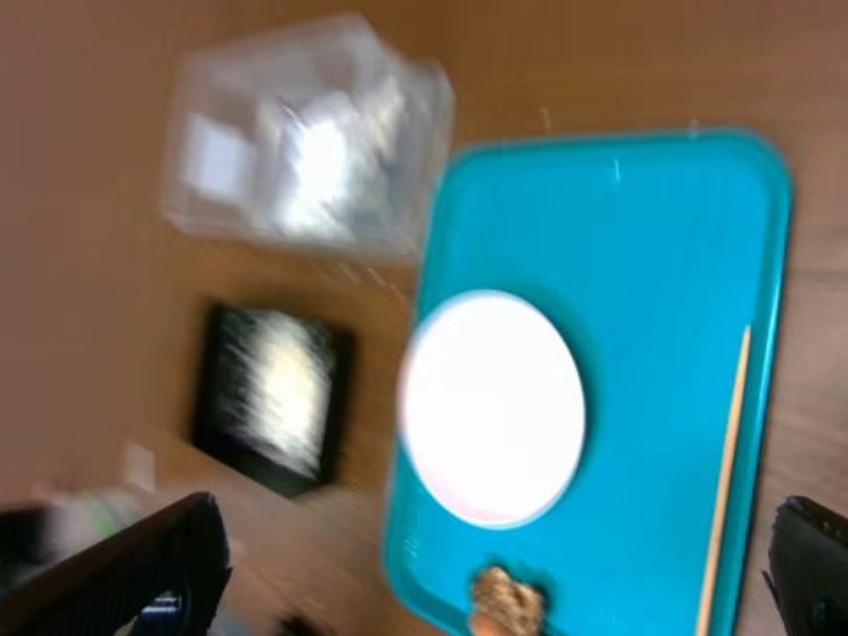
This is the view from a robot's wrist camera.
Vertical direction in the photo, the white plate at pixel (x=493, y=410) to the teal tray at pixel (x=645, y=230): up.
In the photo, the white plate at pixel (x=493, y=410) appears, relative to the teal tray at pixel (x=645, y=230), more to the left.
